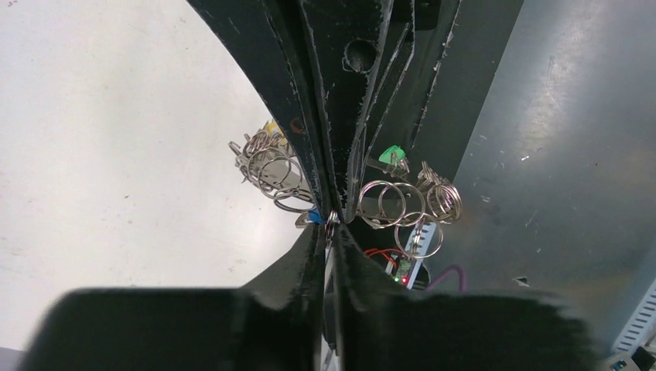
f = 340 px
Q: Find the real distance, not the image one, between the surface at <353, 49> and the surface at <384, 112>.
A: about 61mm
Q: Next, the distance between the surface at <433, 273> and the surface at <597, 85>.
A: about 302mm
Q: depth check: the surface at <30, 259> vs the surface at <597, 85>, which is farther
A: the surface at <30, 259>
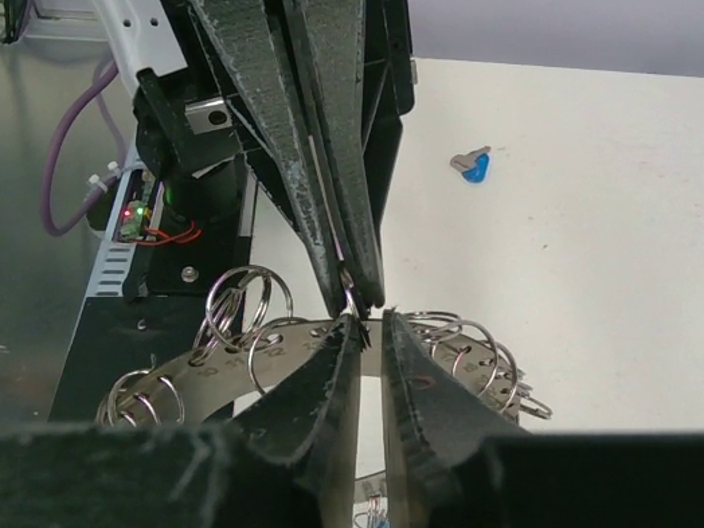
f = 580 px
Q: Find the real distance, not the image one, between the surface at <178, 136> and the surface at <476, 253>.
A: about 277mm
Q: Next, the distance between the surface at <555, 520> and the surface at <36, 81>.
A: about 734mm
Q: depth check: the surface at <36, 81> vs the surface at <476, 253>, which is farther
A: the surface at <36, 81>
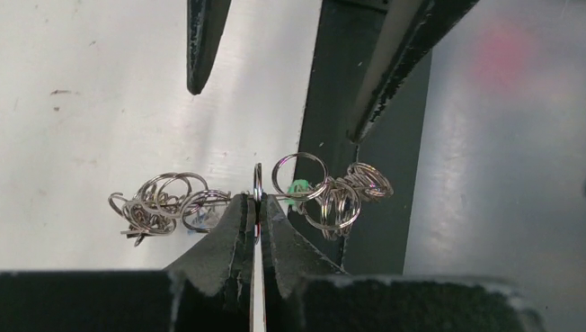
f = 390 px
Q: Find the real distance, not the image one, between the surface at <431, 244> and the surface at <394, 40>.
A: about 325mm
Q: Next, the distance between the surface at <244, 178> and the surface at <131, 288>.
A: about 346mm
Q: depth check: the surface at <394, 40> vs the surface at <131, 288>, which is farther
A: the surface at <394, 40>
